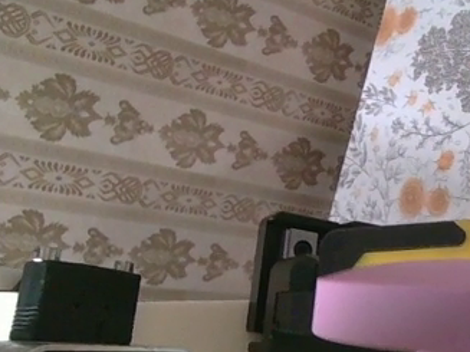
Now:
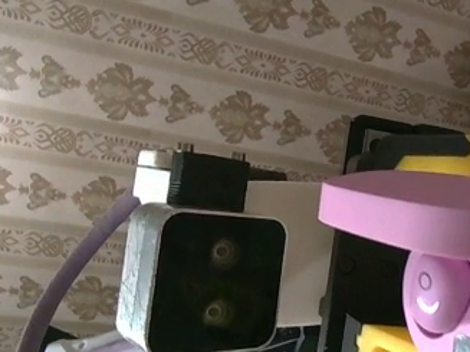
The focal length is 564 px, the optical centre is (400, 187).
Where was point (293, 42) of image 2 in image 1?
[97, 150]
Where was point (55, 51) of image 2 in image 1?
out of view
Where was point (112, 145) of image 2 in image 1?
out of view
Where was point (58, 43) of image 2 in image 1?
out of view
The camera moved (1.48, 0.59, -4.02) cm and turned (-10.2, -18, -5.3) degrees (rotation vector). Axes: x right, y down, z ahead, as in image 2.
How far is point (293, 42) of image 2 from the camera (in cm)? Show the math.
In image 1: (97, 150)
Lens distortion: small
With the camera's turn undone = (97, 150) rotated by (10.2, 18, 5.3) degrees = (301, 37)
Parallax in x = 301 - 293 = 8 px, too small to triangulate
Estimated depth: about 67.8 cm
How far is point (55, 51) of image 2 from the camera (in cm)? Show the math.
In image 1: out of view, so can't triangulate
Estimated depth: about 61.1 cm
